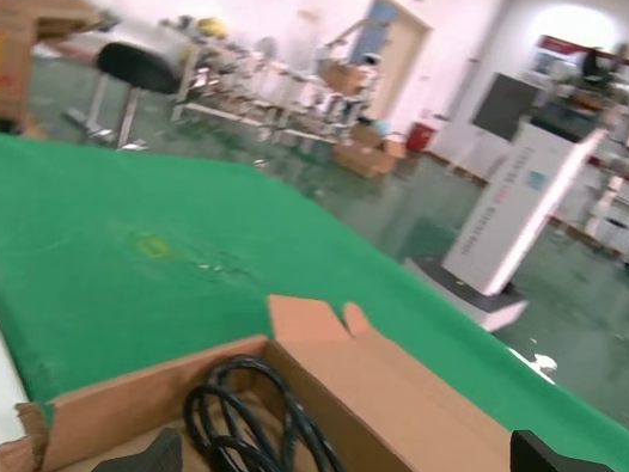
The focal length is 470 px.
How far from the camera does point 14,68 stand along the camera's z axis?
1724mm

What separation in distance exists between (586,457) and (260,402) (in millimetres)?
379

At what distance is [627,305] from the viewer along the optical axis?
4.318 meters

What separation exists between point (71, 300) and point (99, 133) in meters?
3.079

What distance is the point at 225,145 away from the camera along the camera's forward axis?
4216mm

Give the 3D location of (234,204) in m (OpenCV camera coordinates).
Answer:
(-0.128, -0.050, 0.759)

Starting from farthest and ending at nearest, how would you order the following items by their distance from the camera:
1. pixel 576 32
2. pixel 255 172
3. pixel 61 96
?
pixel 576 32 → pixel 61 96 → pixel 255 172

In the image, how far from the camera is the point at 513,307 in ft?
8.068

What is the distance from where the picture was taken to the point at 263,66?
4.618 m

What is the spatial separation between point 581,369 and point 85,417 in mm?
3119

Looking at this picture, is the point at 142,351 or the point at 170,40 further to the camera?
the point at 170,40

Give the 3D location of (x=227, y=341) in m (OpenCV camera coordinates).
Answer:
(-0.082, 0.100, 0.444)

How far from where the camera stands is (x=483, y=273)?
2376 millimetres

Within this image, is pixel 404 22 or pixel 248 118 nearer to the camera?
pixel 248 118

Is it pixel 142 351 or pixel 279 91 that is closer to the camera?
pixel 142 351

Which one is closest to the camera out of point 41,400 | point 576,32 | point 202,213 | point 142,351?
point 41,400

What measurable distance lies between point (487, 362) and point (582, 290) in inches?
167.23

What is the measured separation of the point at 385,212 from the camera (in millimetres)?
4231

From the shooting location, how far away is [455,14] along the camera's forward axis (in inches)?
259.11

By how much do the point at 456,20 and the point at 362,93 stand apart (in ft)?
7.364

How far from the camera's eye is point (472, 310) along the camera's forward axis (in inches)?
86.69

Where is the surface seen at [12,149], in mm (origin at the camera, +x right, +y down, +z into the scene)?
(-404, -115, 621)

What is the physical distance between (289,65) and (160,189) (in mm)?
5165
